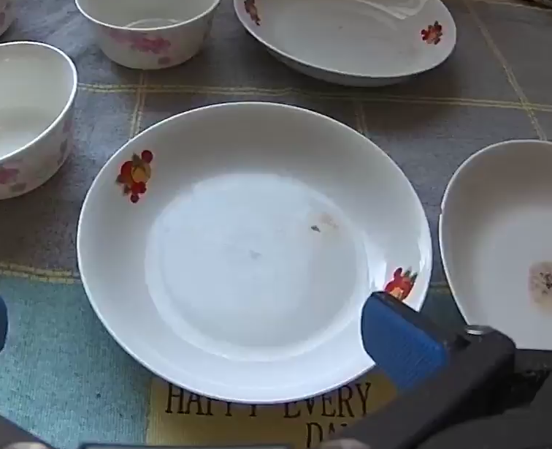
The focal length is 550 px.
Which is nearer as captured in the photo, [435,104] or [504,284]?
[504,284]

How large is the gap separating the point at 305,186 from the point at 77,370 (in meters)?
0.168

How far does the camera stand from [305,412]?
25.5 centimetres

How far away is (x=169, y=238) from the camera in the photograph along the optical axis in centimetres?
30.2

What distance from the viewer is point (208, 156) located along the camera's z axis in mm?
328

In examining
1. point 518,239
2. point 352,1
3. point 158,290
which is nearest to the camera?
point 158,290

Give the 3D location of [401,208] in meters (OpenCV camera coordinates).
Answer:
(0.071, -0.008, 0.301)

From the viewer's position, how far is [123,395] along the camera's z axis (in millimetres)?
251

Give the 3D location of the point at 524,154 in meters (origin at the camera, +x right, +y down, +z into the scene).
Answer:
(0.166, -0.041, 0.334)

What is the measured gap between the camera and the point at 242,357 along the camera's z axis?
0.263 meters

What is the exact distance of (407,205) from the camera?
0.299m

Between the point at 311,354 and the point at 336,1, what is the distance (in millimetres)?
325

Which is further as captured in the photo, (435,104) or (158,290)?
(435,104)

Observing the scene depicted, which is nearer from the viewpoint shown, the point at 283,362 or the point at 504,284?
the point at 283,362

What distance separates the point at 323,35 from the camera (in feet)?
1.405

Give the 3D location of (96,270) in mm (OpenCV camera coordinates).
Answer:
(-88, 24, 260)

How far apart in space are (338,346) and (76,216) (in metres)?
0.167

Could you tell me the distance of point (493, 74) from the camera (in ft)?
1.406

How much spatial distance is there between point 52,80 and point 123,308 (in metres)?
0.160

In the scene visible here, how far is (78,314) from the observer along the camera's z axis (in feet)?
0.893

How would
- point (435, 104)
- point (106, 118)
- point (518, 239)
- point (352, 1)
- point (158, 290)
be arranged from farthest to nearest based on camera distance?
point (352, 1) > point (435, 104) > point (106, 118) > point (518, 239) > point (158, 290)

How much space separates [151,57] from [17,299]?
19.1 centimetres

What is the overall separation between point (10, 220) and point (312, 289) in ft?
0.594
